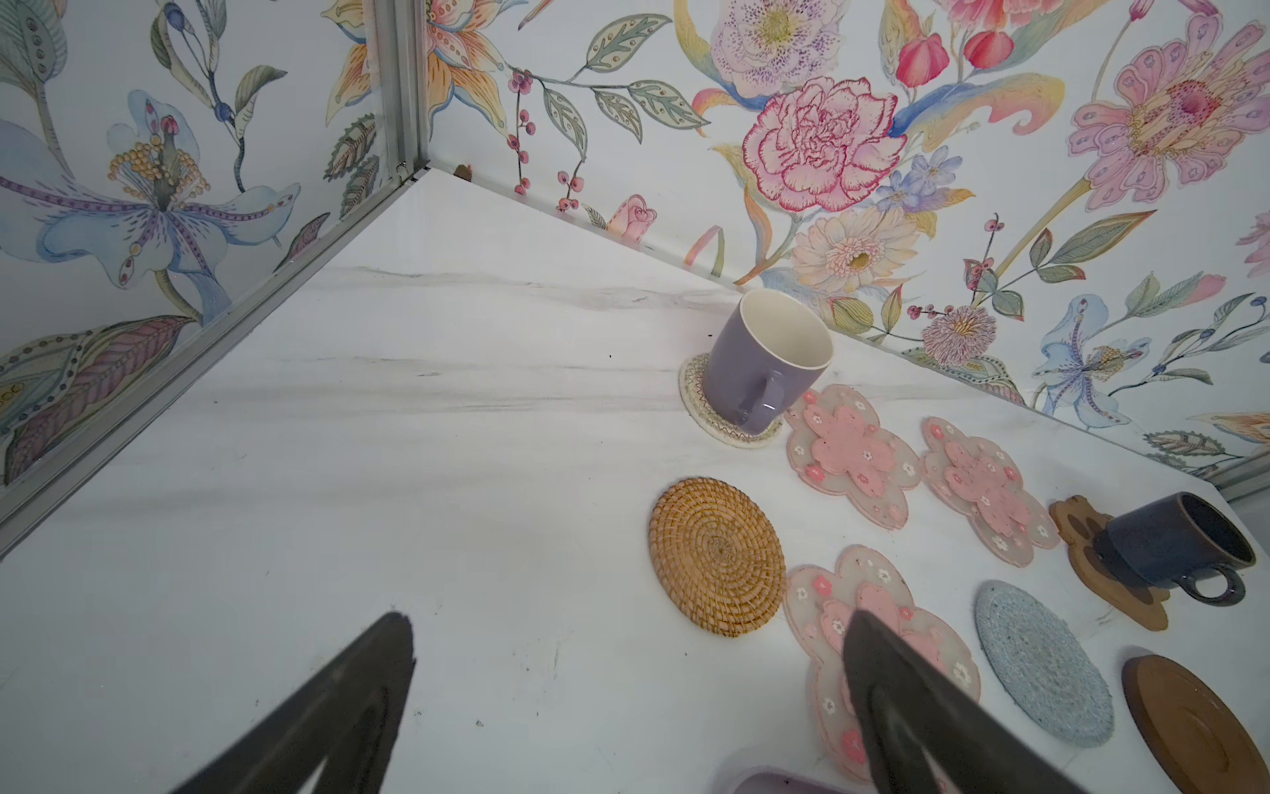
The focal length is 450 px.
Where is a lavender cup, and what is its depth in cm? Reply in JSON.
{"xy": [743, 384], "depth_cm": 36.5}
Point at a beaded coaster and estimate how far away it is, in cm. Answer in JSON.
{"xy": [972, 472], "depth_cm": 47.2}
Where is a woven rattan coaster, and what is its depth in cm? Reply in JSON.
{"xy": [712, 536], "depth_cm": 33.2}
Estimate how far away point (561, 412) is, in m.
0.363
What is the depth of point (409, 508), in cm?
28.3
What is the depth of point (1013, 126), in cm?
44.0
